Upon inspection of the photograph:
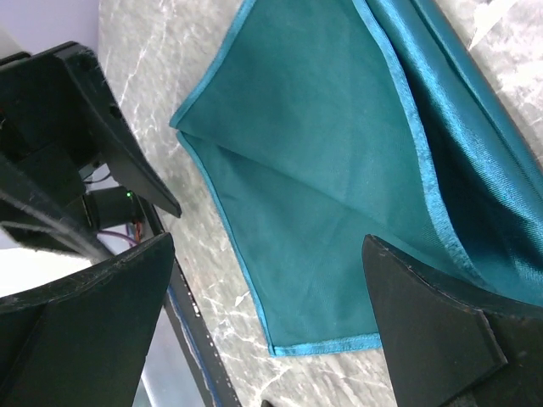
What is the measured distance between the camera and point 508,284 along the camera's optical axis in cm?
12.7

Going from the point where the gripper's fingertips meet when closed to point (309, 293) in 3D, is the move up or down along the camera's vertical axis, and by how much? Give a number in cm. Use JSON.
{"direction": "down", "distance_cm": 4.9}

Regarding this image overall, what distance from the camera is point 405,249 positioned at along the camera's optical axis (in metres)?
0.18

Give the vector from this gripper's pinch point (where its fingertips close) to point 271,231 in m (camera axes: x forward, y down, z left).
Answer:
(0.118, 0.006, 0.000)

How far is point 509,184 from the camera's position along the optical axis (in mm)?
122

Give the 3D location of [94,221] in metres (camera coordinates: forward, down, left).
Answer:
(0.485, 0.029, 0.269)

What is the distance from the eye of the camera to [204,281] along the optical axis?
1.321 feet

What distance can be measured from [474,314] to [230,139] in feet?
0.78

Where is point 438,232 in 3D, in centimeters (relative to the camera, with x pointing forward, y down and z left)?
(13.5, 1.3, -6.5)

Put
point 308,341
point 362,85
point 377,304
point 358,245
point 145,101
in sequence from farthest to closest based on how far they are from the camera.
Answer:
point 145,101 → point 308,341 → point 358,245 → point 362,85 → point 377,304

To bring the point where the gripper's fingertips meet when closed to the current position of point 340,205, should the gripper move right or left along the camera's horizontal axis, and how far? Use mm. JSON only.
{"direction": "right", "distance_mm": 44}

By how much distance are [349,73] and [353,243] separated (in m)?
0.10

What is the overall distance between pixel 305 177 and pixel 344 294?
0.08 metres

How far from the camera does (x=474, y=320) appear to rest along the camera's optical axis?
2.53 inches

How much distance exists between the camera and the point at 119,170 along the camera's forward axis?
0.805 ft

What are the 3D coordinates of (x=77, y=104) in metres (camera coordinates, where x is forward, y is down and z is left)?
(0.224, -0.066, 0.136)

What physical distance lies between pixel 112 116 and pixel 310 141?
0.13 meters

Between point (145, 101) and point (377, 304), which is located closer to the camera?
point (377, 304)

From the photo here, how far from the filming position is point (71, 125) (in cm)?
22.6

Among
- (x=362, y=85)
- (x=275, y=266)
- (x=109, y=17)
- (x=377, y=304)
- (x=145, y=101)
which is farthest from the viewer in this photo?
(x=109, y=17)

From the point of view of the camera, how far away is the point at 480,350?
0.06 metres

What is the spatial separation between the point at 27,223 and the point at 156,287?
0.13m

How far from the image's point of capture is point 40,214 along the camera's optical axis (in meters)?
0.19

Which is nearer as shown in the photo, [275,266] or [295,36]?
[295,36]

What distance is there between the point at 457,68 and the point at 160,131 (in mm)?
360

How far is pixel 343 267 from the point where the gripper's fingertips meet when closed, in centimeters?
8.3
